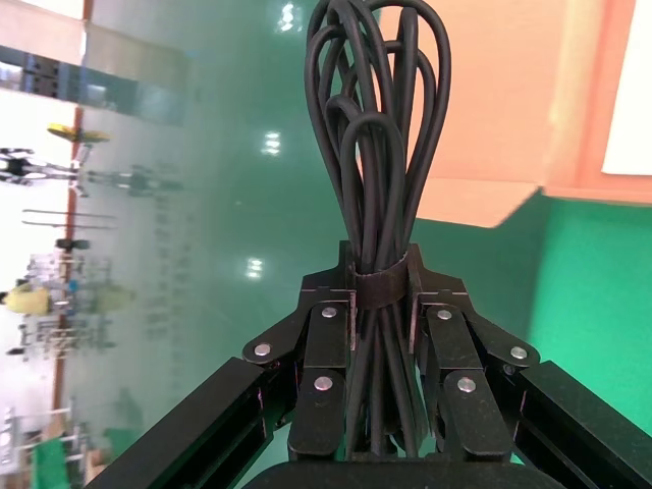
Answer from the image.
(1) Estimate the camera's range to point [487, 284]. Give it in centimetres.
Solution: 42.4 cm
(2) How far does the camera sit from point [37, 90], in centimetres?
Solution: 482.4 cm
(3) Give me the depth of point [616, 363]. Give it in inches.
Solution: 13.1 in
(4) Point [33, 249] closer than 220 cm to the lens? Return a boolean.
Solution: false
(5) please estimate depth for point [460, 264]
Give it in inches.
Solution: 17.6 in
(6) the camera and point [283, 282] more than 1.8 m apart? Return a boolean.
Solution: false
